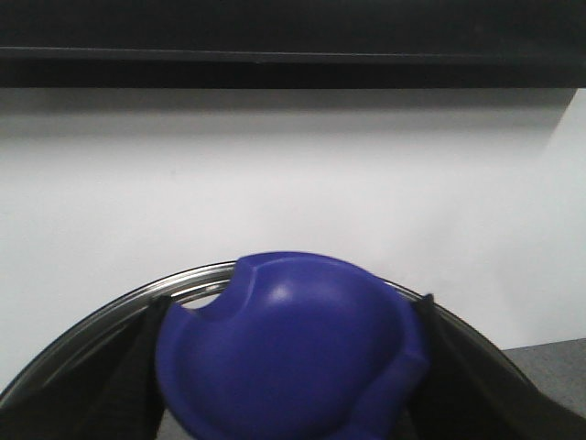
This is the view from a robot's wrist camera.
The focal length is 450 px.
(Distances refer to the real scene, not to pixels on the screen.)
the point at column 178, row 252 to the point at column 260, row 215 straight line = 0.077 meters
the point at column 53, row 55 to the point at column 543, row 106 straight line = 0.391 meters
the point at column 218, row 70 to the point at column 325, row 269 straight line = 0.195 meters
